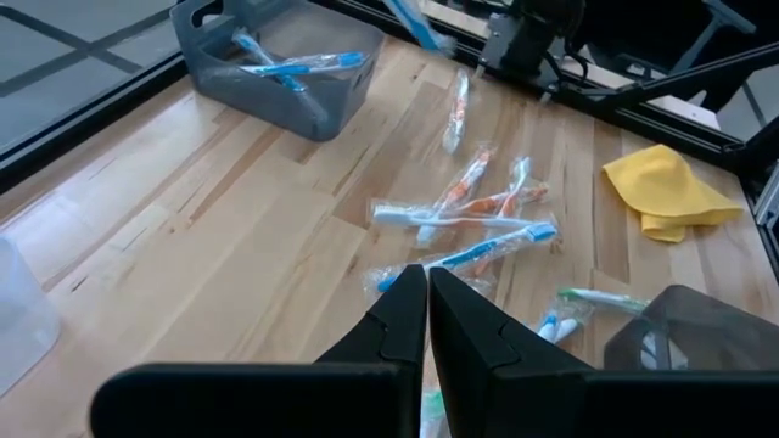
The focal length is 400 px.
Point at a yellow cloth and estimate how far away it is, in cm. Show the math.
Pixel: (677, 202)
Endpoints: (647, 148), (695, 224)
Size in pixels = sqrt((695 - 647)^2 + (224 - 148)^2) = 90 px
Real size ≈ 10.9 cm
Distance from the camera = focal length * real size / size in pixels = 400 * 10.9 / 90 = 48.4 cm
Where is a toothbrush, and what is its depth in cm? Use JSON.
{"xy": [539, 231], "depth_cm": 37.7}
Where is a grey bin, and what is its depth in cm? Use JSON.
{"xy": [296, 28], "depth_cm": 53.9}
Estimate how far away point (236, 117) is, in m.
0.429
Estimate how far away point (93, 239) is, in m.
0.308
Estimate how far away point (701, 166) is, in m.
0.579
